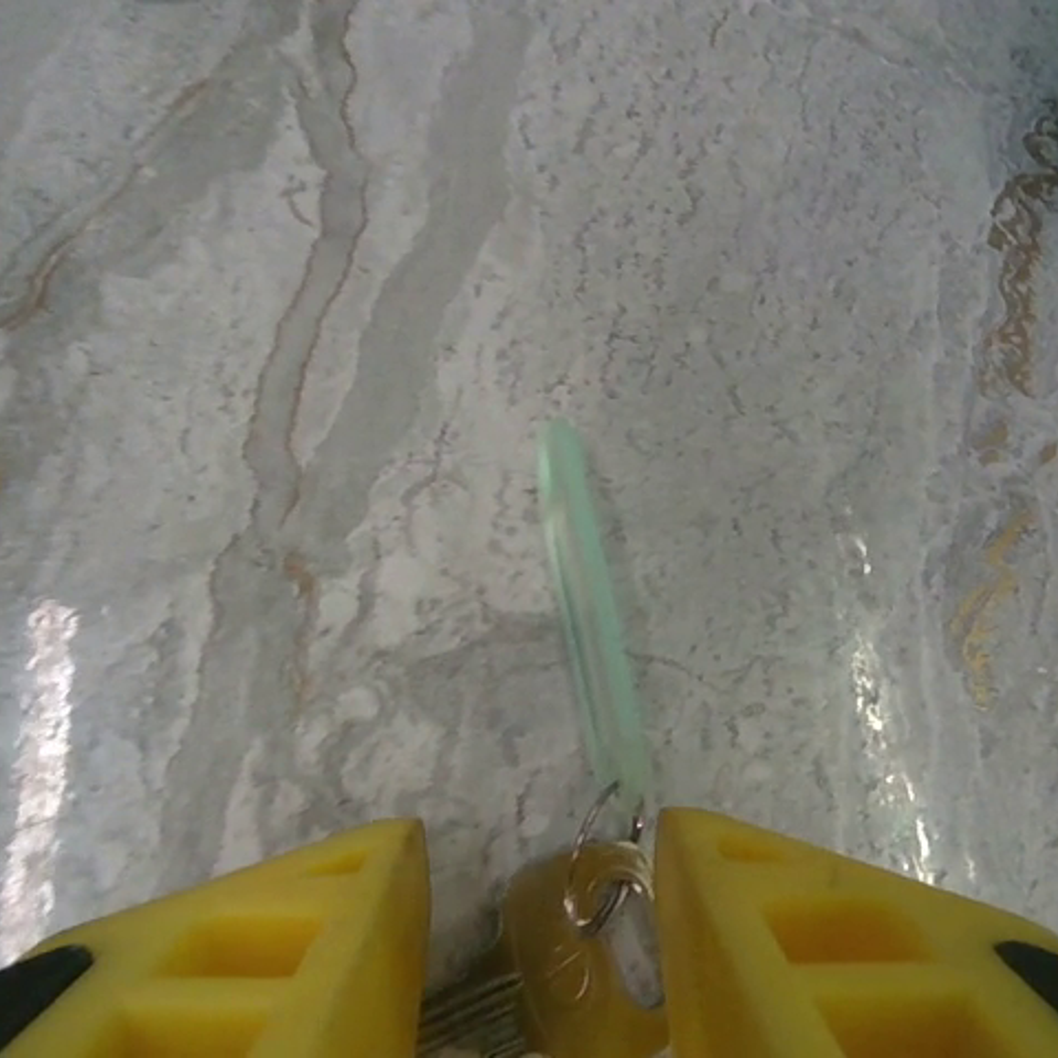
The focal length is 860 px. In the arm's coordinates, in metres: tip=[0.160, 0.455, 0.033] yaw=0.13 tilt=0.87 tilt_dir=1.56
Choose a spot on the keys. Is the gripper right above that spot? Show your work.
Keys: pixel (587, 948)
Going straight down, the gripper lands at: (528, 861)
Error right in the image ≈ 0.007 m
Error up in the image ≈ -0.010 m
Image right, in the arm's axes = (cos(yaw), sin(yaw)) = (cos(0.13), sin(0.13)) = (0.992, 0.130)
Image up, in the arm's axes = (-sin(yaw), cos(yaw)) = (-0.130, 0.992)
Move = error right · image right + error up · image up = 0.007 · (0.992, 0.130) + (-0.010) · (-0.130, 0.992) = (0.008, -0.009) m
Target = tip + move = (0.160, 0.455) + (0.008, -0.009) = (0.168, 0.446) m
Length of the move = √(0.008² + (-0.009)²) = 0.012 m
Lined up (within 0.02 m)? 0.012 < 0.02, so yes
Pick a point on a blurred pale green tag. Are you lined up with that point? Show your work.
Blurred pale green tag: pixel (587, 618)
Going straight down, the gripper lands at: (528, 861)
Error right in the image ≈ 0.008 m
Error up in the image ≈ 0.030 m
Image right, in the arm's axes = (cos(yaw), sin(yaw)) = (cos(0.13), sin(0.13)) = (0.992, 0.130)
Image up, in the arm's axes = (-sin(yaw), cos(yaw)) = (-0.130, 0.992)
Move = error right · image right + error up · image up = 0.008 · (0.992, 0.130) + 0.030 · (-0.130, 0.992) = (0.004, 0.031) m
Target = tip + move = (0.160, 0.455) + (0.004, 0.031) = (0.164, 0.486) m
Length of the move = √(0.004² + 0.031²) = 0.031 m
Lined up (within 0.02 m)? 0.031 ≥ 0.02, so no
